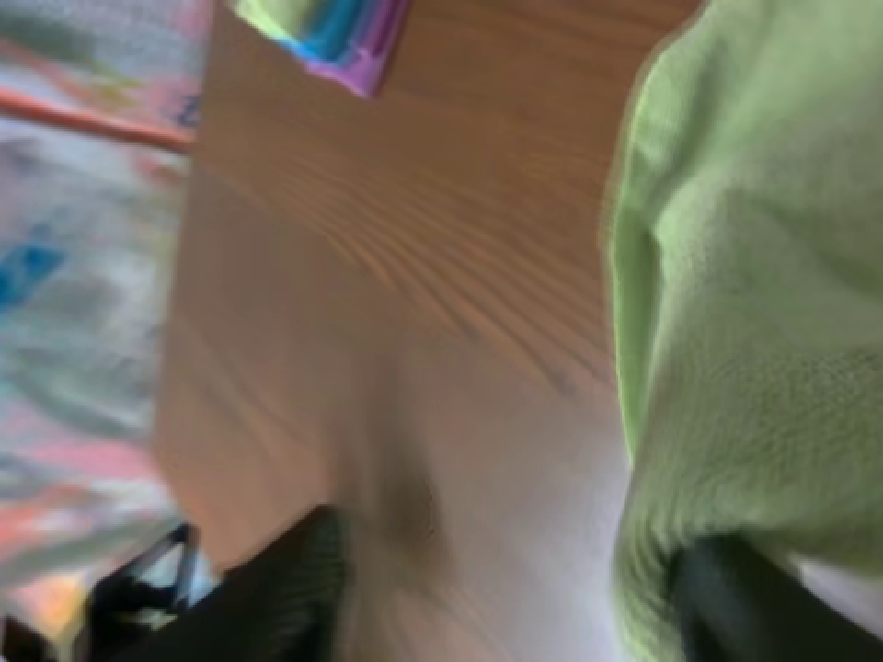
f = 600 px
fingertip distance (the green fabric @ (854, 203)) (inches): 8.1
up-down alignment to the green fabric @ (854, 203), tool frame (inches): up by 0.8
